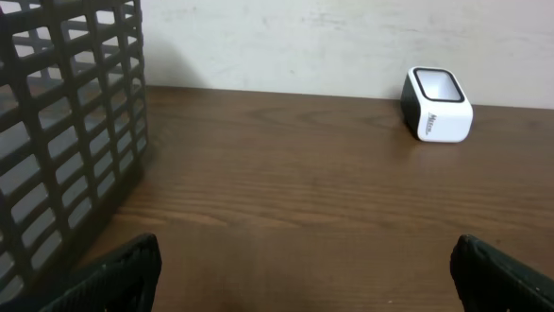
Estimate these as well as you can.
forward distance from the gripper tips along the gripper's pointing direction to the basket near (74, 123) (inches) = 5.1
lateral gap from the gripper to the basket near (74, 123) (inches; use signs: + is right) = -6.4
